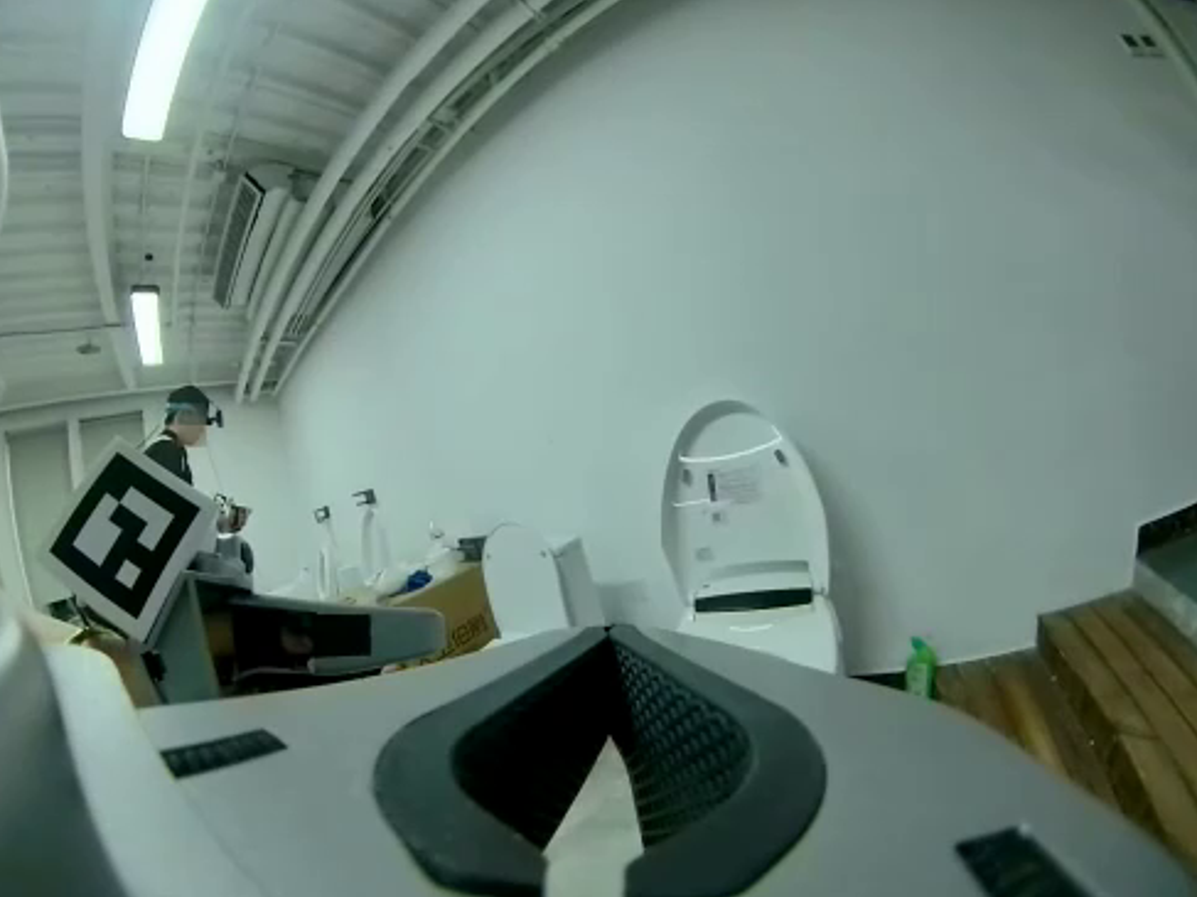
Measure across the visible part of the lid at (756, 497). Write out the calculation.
Actual span ≈ 40.8 cm
Endpoints: (665, 506), (817, 492)
Apparent span = √((817 − 665)² + (506 − 492)²) = 153 px
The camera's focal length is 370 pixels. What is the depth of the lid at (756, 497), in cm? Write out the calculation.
Distance = focal length × actual span / apparent span = 370 × 40.8 / 153 = 98.7 cm
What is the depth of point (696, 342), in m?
1.07
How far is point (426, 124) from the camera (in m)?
1.29
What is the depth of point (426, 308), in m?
1.71
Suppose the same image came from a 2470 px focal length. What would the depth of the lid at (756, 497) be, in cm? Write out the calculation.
Distance = focal length × actual span / apparent span = 2470 × 40.8 / 153 = 658.7 cm
